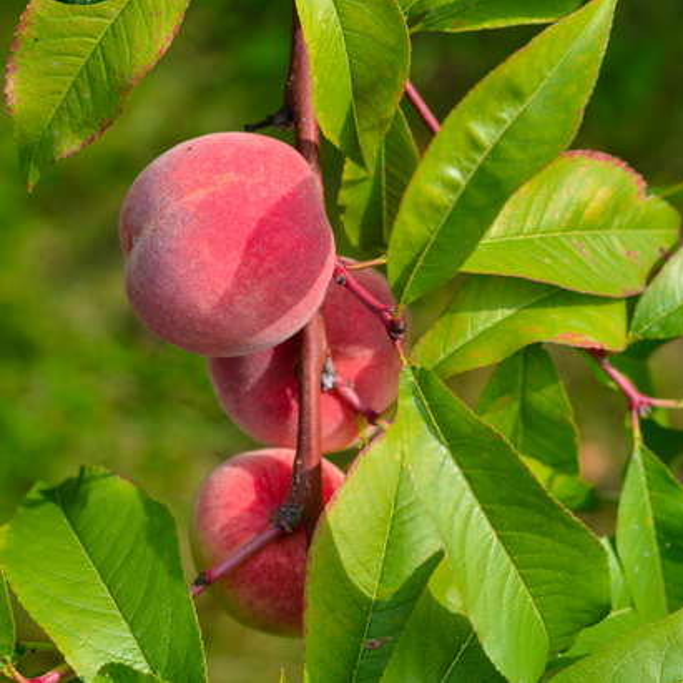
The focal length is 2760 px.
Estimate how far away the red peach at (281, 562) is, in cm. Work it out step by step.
Opposite edges: (291, 449), (244, 624)
Real size ≈ 5.6 cm
Size in the image = √((291 - 244)² + (624 - 449)²) = 181 px
Depth = focal length · real size / size in the image = 2760 · 5.6 / 181 = 85.4 cm
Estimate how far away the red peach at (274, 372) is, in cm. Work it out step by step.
Opposite edges: (225, 412), (395, 304)
Real size ≈ 6.3 cm
Size in the image = √((395 - 225)² + (412 - 304)²) = 201 px
Depth = focal length · real size / size in the image = 2760 · 6.3 / 201 = 86.5 cm
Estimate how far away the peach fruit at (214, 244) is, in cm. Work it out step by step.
Opposite edges: (226, 132), (226, 356)
Real size ≈ 6.4 cm
Size in the image = 356 - 132 = 224 px
Depth = focal length · real size / size in the image = 2760 · 6.4 / 224 = 78.9 cm
